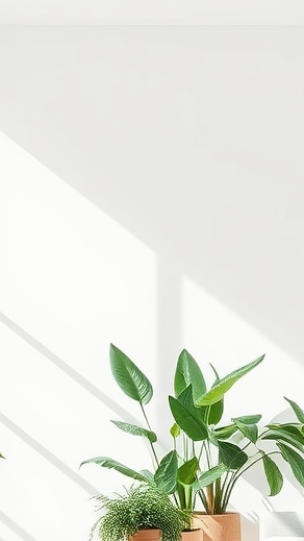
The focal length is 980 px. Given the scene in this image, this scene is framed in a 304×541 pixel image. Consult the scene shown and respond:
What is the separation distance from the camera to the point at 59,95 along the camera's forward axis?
19.2ft

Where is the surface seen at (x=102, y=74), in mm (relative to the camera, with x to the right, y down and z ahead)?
(-291, -1144, 5866)

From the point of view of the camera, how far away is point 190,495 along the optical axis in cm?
518

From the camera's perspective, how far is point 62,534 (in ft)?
18.4

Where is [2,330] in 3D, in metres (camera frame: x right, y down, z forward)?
(-0.88, 0.35, 5.73)

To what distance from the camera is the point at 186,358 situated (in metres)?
5.38

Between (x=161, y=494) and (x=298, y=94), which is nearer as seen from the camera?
(x=161, y=494)

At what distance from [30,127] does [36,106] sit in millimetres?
126

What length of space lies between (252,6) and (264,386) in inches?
84.5

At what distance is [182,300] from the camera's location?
5.76 metres

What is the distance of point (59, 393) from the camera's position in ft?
18.7

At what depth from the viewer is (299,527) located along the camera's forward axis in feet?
16.0

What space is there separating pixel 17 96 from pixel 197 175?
115 cm

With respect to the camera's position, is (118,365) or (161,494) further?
(118,365)

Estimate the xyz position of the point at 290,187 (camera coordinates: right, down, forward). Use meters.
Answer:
(0.82, -0.49, 5.82)

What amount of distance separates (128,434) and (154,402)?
24 centimetres

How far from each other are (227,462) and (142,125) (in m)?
2.09

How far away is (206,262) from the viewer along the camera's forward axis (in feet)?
18.9

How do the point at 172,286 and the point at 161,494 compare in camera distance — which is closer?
the point at 161,494

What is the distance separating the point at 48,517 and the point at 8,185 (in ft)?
6.43

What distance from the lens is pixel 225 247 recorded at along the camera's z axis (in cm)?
579
